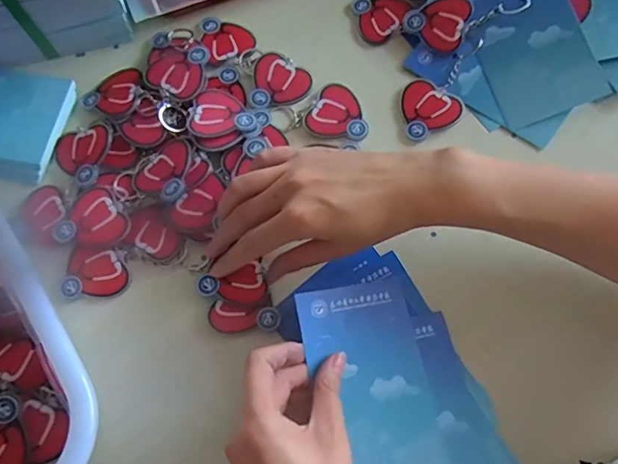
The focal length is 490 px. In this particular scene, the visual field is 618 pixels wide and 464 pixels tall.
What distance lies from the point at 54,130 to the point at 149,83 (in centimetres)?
8.5

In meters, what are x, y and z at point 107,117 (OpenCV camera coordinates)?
(-0.167, -0.095, 0.410)

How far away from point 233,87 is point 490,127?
21.9 centimetres

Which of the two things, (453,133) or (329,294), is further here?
(453,133)

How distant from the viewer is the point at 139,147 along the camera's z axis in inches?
15.82

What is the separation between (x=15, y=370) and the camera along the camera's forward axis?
32.6 centimetres

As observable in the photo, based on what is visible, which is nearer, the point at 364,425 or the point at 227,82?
the point at 364,425

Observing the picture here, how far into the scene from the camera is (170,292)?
36.9 cm

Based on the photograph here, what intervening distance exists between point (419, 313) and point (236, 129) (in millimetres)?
201

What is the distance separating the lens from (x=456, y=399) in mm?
332

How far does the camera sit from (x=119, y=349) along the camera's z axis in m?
0.35

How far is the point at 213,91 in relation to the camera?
41.4 centimetres

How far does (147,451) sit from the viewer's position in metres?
0.34

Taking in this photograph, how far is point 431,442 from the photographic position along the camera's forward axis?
1.052ft

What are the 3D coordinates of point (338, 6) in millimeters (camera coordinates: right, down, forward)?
(27, -208, 455)

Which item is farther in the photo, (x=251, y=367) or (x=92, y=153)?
(x=92, y=153)

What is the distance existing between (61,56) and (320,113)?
23.9 centimetres

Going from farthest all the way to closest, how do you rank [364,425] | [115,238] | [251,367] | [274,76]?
[274,76] > [115,238] > [364,425] > [251,367]

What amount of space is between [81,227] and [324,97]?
22.0 cm

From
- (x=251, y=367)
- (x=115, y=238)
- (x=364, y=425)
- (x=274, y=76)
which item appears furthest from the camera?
(x=274, y=76)

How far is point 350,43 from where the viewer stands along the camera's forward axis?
44.0 centimetres

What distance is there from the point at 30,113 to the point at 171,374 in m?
0.24

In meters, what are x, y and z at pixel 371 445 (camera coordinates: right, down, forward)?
(0.040, 0.136, 0.314)
